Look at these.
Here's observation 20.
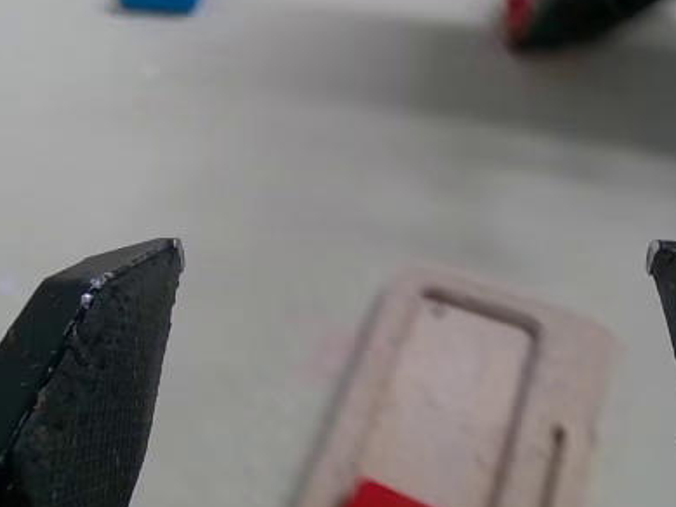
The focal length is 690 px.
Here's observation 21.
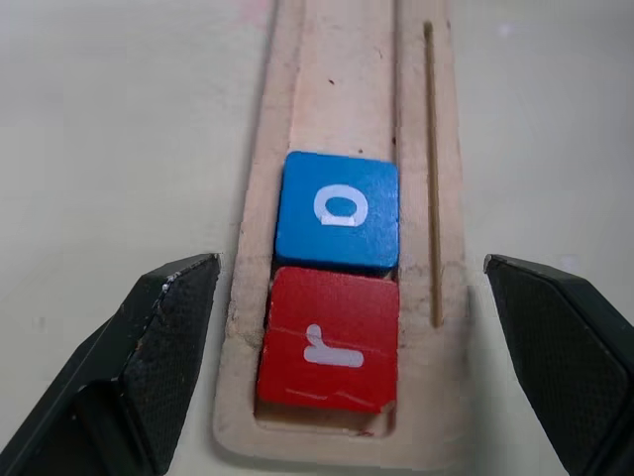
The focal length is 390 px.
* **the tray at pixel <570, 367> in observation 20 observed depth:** 0.17 m.
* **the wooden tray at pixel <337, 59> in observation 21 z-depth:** 0.13 m.
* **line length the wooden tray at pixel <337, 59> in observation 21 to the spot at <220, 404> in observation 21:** 0.11 m.
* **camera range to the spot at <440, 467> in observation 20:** 0.16 m.
